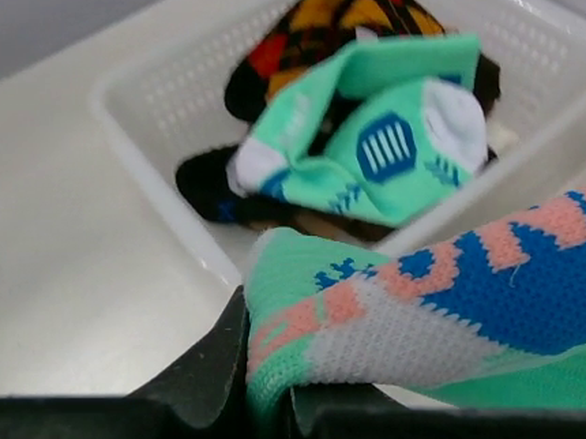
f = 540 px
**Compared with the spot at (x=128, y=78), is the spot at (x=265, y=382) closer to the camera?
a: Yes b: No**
a

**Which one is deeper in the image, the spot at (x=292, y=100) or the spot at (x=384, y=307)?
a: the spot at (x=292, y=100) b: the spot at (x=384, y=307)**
a

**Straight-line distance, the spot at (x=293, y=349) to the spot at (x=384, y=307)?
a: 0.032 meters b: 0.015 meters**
b

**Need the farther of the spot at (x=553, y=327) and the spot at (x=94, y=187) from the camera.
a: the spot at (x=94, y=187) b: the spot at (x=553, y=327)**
a

